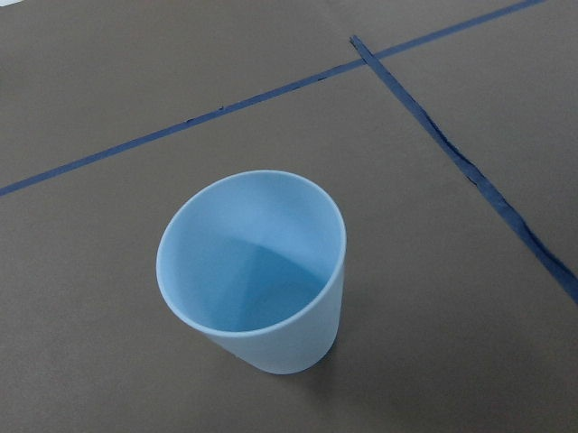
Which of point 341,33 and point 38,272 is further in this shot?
point 341,33

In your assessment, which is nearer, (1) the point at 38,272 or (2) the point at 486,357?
(2) the point at 486,357

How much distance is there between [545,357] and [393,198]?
120 millimetres

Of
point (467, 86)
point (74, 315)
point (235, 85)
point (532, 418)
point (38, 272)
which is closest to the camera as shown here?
point (532, 418)

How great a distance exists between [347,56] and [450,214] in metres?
0.19

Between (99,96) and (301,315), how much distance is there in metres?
0.35

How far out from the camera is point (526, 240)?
0.776 feet

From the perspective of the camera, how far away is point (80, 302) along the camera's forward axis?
0.870ft

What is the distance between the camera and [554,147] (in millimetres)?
271

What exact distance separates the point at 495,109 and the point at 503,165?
0.179ft

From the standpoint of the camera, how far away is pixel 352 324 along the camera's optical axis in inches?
8.88

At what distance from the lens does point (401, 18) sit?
391 millimetres

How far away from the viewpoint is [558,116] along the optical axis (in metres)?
0.29

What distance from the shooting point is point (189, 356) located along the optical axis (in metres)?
0.23

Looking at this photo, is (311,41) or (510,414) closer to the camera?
(510,414)

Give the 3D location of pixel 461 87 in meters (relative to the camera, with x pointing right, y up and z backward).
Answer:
(0.131, 0.101, -0.321)

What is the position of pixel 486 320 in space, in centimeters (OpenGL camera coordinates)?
(10.0, -5.2, -21.4)

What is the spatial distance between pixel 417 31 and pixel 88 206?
1.033 ft

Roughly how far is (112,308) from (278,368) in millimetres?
120

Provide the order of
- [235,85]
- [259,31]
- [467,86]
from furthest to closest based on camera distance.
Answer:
[259,31]
[235,85]
[467,86]

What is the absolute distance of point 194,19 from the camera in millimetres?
462

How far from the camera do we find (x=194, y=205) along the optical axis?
0.598 feet

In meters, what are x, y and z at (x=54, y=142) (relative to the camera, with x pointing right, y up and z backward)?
(-0.208, 0.068, -0.372)
